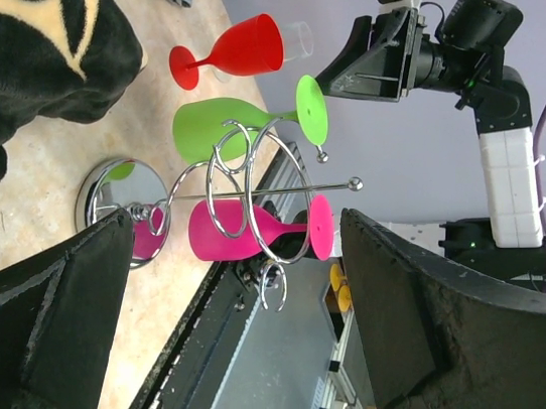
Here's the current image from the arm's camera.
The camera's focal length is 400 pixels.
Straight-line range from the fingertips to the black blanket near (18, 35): 19 cm.
